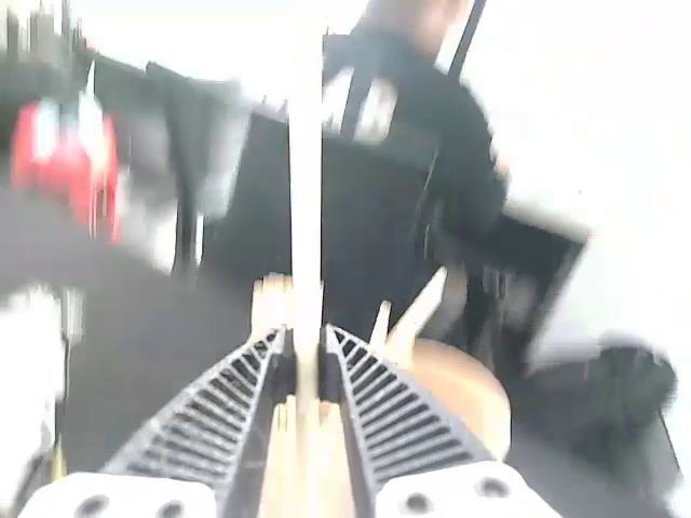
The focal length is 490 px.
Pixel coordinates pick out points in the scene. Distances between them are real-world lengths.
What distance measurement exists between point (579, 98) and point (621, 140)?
0.165 m

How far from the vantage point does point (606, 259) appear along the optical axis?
1.480 meters

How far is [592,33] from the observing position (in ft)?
4.233

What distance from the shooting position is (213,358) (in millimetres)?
488

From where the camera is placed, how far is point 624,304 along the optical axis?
145.7 cm

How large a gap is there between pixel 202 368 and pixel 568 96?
1348 mm

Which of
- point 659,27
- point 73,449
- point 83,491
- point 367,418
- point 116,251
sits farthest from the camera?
point 659,27

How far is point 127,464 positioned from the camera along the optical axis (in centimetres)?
8.0

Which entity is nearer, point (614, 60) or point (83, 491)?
point (83, 491)

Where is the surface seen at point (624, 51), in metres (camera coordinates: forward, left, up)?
(1.252, -0.727, 0.512)

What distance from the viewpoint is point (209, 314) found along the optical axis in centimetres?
54.9

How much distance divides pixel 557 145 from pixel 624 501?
1.259 m

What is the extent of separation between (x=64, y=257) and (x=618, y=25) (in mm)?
1344

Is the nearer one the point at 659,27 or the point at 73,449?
the point at 73,449

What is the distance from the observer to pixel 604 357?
3.812 ft

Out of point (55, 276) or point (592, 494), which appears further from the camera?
point (55, 276)

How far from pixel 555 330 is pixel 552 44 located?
2.960ft

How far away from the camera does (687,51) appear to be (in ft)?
3.761

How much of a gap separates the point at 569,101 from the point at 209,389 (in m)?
1.556

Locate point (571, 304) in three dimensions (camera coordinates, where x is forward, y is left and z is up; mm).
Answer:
(1594, -751, -172)

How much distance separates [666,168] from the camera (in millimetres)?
1292

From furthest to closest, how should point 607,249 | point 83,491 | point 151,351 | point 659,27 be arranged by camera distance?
1. point 607,249
2. point 659,27
3. point 151,351
4. point 83,491

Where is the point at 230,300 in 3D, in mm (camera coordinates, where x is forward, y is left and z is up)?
(582, 129, -58)
